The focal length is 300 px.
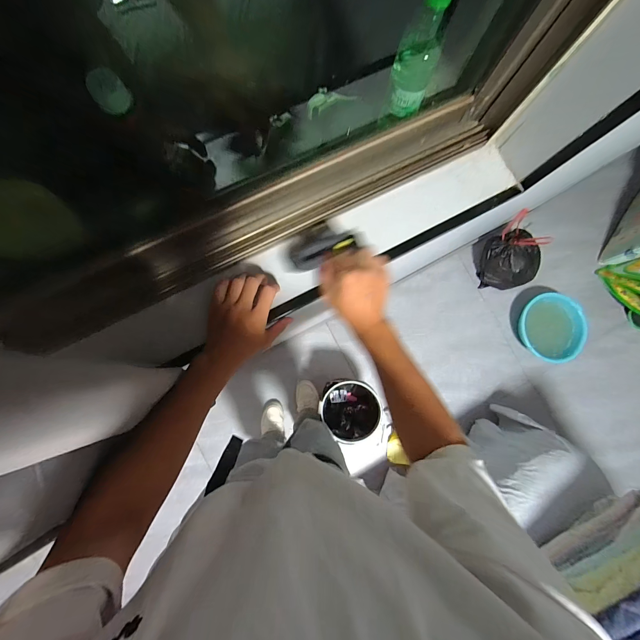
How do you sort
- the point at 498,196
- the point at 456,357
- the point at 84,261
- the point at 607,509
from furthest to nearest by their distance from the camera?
the point at 456,357 > the point at 607,509 > the point at 498,196 > the point at 84,261

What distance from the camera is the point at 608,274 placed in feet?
5.671

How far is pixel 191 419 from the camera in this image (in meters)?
0.397

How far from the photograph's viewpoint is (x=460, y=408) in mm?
1479

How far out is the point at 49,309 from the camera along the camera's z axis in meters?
0.423

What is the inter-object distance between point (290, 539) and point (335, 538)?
3.9 cm

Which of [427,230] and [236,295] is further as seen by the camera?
[427,230]

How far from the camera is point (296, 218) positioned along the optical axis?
51.6 centimetres

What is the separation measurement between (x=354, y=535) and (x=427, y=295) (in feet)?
4.929

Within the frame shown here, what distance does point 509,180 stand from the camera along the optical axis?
1.810 feet

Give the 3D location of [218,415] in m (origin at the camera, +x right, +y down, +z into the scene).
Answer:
(-0.488, 0.462, 1.435)

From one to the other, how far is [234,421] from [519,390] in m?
1.507

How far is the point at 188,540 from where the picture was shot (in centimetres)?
29.5

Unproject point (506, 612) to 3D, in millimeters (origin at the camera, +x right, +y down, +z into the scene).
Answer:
(115, 180, 176)

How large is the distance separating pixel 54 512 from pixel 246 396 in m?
1.226

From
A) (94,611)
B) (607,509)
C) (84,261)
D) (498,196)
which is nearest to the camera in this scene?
(94,611)

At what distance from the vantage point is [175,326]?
0.528 metres

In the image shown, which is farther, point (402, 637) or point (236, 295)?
point (236, 295)

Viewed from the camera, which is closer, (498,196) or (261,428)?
(498,196)

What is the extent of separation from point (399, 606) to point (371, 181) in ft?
1.812

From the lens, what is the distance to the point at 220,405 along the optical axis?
1.453 metres

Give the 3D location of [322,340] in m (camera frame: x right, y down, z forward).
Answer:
(0.016, 0.104, 1.457)

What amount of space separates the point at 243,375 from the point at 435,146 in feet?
4.178
